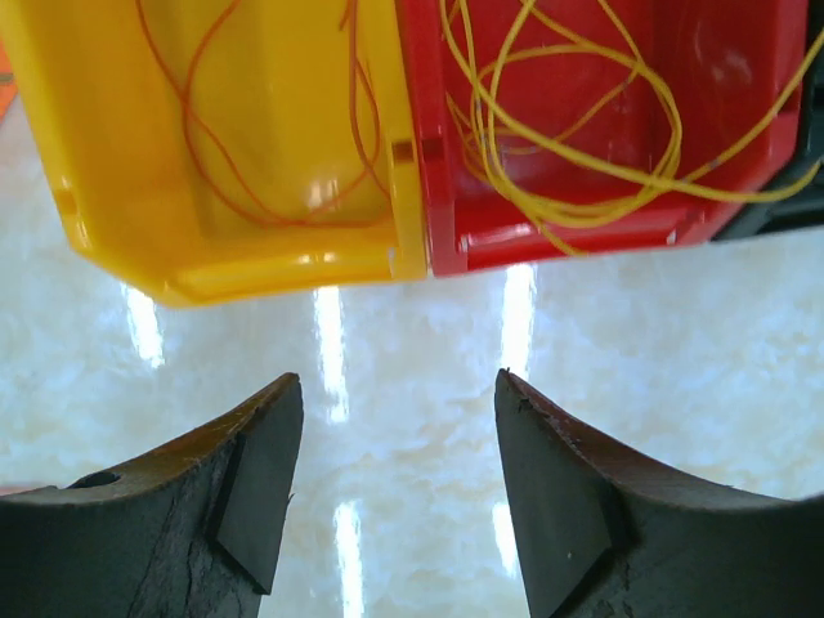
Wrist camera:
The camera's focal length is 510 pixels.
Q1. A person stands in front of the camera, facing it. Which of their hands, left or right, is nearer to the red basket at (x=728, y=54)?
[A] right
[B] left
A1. B

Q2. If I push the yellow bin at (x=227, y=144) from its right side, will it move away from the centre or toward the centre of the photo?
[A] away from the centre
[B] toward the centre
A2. A

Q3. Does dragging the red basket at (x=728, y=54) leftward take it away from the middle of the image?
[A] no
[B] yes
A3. A

